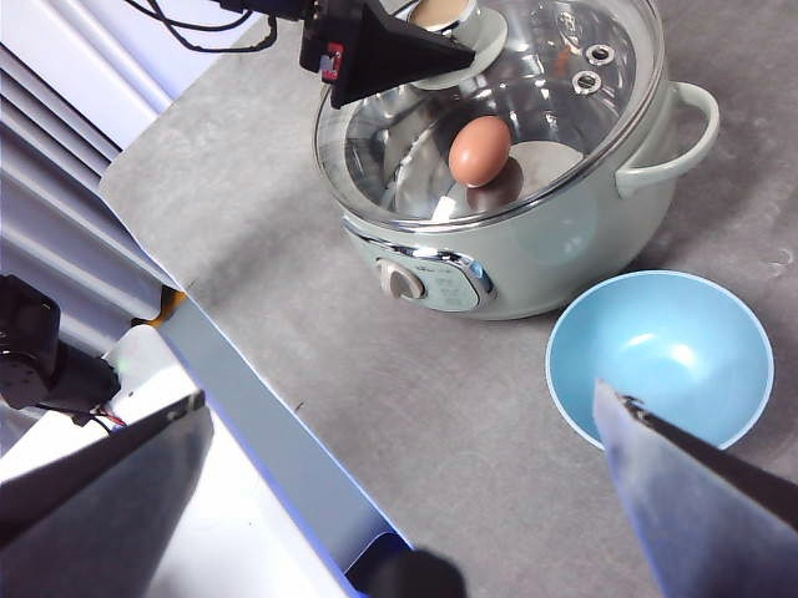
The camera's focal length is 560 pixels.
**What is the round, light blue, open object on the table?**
A bowl

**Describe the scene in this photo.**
A pale green electric cooker with a clear lid sits on a grey surface, with a brown egg visible and a light blue bowl beside it. A black robot gripper reaches in near the lid's knob. The open jaws of another gripper show at the bottom of the view.

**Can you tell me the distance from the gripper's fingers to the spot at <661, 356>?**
approximately 28.9 centimeters

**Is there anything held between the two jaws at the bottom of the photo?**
No, they are open and empty.

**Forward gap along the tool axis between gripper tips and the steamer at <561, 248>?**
approximately 21.7 centimeters

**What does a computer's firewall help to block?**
Unwanted network traffic

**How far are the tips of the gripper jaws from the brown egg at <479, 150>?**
approximately 32.1 centimeters

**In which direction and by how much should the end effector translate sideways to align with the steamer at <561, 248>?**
right: 9.4 centimeters

